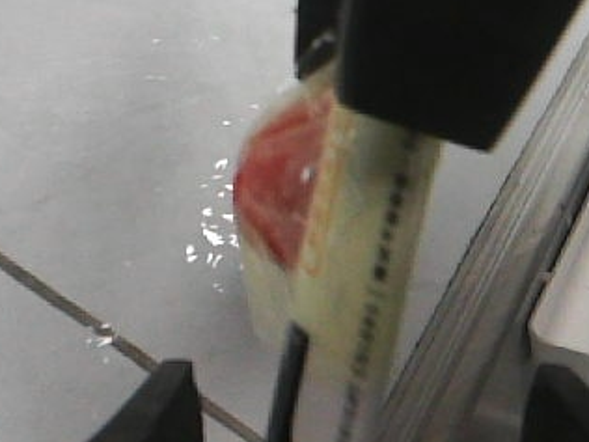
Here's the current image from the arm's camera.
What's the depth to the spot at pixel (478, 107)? Its depth is about 0.102 meters.
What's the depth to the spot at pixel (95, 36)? Its depth is about 0.233 meters.
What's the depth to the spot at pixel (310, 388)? Its depth is about 0.111 meters.
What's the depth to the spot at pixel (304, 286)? Its depth is about 0.108 meters.
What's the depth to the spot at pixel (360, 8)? Its depth is about 0.100 meters.
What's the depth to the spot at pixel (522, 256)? Its depth is about 0.263 meters.
